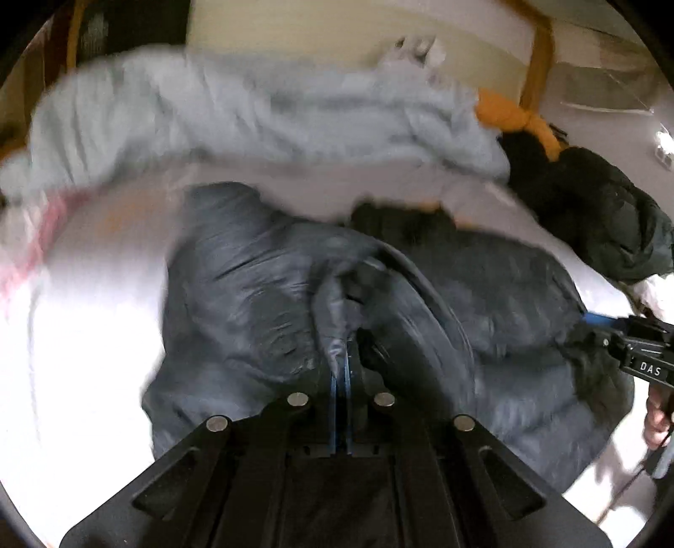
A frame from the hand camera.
<question>Would point (488, 210) be more than 0.3 m from the camera in this shot? Answer yes or no.</question>
<answer>yes</answer>
<question>I want to know how far point (449, 262) is from point (488, 210). Answer in a sentence.</question>
<answer>The 3D distance between point (449, 262) and point (488, 210) comes to 0.318 m.</answer>
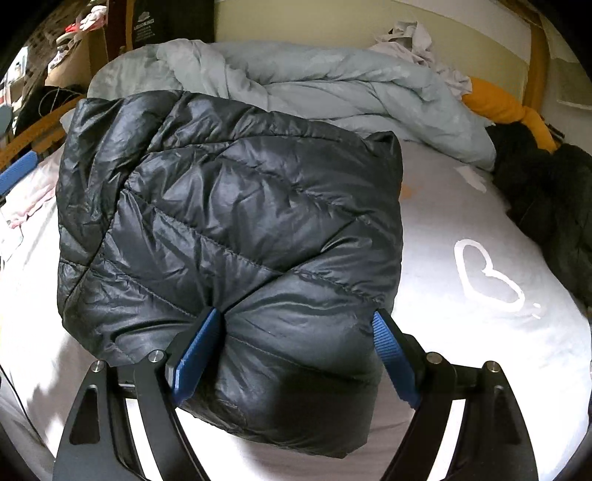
<question>Would point (430, 178) be more than 0.2 m from the camera in this shot? Answer yes or no.</question>
<answer>yes</answer>
<question>I want to know how far point (236, 339) is from point (416, 309). Answer in a sentence.</question>
<answer>The 3D distance between point (236, 339) and point (416, 309) comes to 0.177 m.</answer>
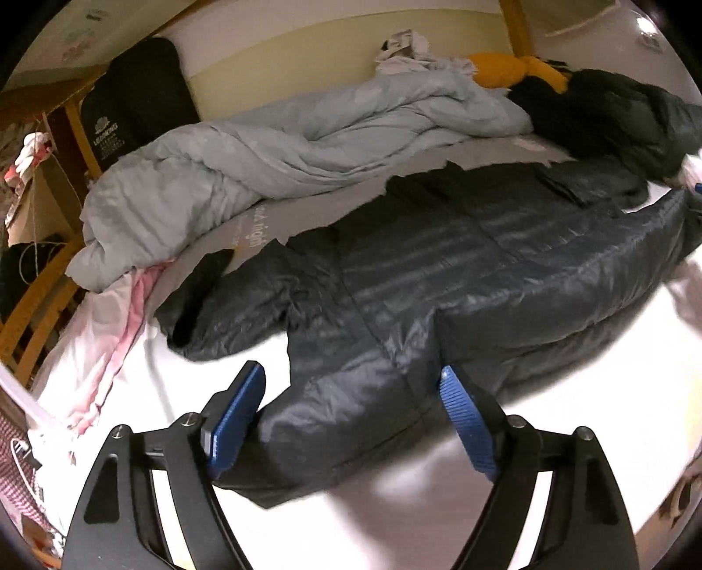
<question>Would point (497, 225) be more than 0.2 m from the camera in this shot? Answer yes or no.</question>
<answer>yes</answer>
<question>I want to know how far point (324, 170) is from point (381, 142). Answer in a sentence.</question>
<answer>The 3D distance between point (324, 170) and point (381, 142) comes to 0.178 m.</answer>
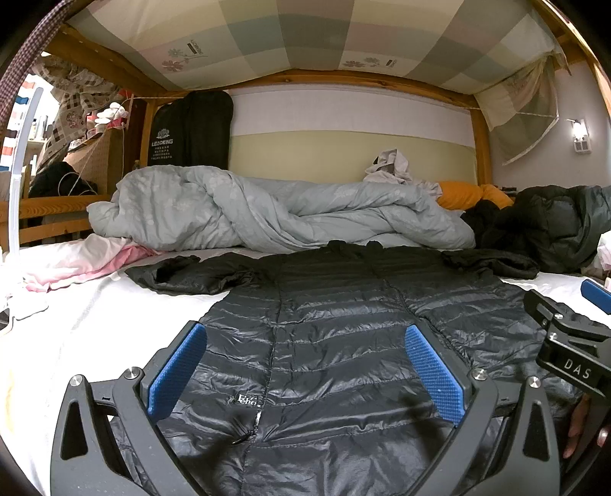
<question>Would point (247, 355) be more than 0.33 m from the camera in this shot? Answer yes or no.</question>
<answer>no</answer>
<question>I want to know how far point (487, 345) is from point (305, 416). Answer in a sentence.</question>
<answer>The 3D distance between point (487, 345) and point (305, 416) comes to 0.201 m.</answer>
